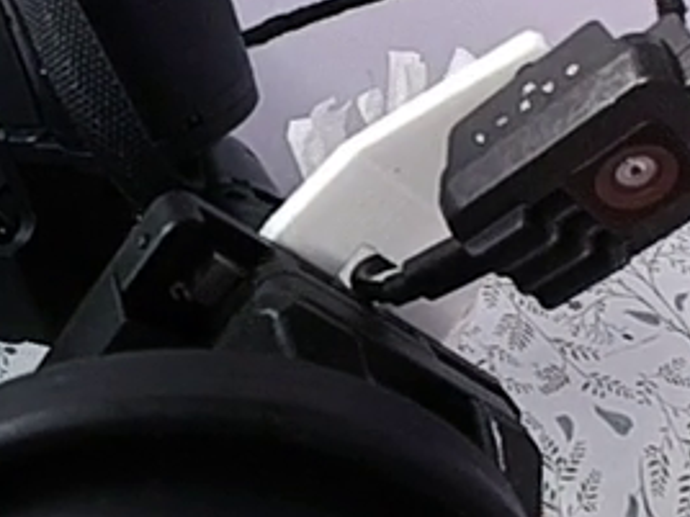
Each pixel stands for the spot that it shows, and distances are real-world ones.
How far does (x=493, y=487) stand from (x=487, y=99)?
0.091m

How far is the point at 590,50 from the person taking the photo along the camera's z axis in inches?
5.60

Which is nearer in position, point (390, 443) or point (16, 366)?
point (390, 443)

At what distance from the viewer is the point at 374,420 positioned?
78 mm

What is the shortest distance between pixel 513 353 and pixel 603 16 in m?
0.303

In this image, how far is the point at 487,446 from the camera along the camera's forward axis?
0.526 feet

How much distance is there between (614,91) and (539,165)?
18mm

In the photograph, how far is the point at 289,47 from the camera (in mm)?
680

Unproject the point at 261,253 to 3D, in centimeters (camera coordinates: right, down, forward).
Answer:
(-1.5, -0.1, 15.9)

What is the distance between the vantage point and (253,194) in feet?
0.719

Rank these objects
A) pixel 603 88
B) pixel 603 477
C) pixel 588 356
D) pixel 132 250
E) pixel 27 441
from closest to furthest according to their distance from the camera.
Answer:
pixel 27 441 → pixel 603 88 → pixel 132 250 → pixel 603 477 → pixel 588 356

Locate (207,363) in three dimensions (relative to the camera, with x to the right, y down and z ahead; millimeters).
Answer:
(-12, 9, 76)

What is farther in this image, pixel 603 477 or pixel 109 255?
pixel 603 477

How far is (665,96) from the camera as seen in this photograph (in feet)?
0.441

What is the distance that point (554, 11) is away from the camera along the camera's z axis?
0.709 metres

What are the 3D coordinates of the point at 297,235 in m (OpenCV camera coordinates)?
(-0.009, -0.005, 0.174)

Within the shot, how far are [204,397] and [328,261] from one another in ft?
0.346

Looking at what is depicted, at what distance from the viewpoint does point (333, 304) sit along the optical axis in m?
0.157

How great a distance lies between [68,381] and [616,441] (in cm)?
57.0

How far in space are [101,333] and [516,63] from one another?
0.091 m

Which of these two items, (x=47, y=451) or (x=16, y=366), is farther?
(x=16, y=366)

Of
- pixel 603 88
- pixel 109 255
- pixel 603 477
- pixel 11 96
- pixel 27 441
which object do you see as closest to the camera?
pixel 27 441

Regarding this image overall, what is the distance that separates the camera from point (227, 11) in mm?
212
